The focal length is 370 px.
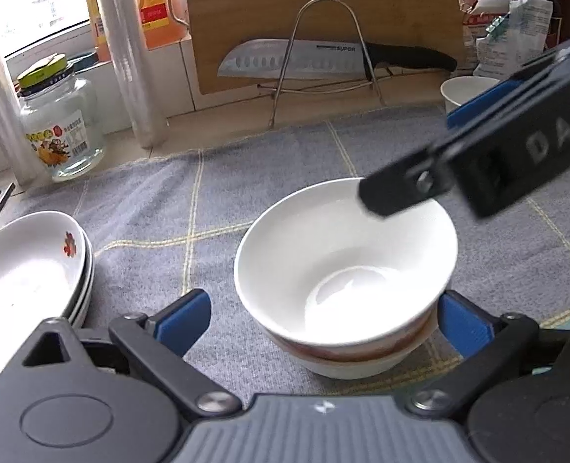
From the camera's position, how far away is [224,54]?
393 millimetres

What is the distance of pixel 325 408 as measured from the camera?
6.0 cm

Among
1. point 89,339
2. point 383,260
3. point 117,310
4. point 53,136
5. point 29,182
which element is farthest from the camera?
point 29,182

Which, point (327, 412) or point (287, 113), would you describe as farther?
point (287, 113)

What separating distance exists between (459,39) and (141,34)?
1.353ft

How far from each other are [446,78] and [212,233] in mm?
435

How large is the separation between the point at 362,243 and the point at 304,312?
4.9 cm

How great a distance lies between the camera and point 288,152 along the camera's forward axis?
0.39 meters

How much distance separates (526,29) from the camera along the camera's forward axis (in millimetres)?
379

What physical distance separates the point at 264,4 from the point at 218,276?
315 mm

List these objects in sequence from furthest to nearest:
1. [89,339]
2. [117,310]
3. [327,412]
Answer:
[117,310] > [89,339] > [327,412]

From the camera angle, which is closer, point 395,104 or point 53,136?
point 53,136

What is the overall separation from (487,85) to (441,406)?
1.392 feet

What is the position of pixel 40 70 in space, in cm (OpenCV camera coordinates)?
(-30.1, -18.3, 33.9)

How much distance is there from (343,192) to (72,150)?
0.38 metres

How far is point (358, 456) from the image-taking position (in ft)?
0.16

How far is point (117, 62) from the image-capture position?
1.233 feet

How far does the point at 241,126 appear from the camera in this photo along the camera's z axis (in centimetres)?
45.0

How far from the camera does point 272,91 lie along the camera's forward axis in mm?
506

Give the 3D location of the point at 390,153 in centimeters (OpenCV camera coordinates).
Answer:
(10.9, -8.0, 36.4)

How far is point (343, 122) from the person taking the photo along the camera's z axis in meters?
0.42

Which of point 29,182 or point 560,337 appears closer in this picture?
point 560,337

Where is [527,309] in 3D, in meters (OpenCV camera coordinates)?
(0.161, 0.056, 0.205)
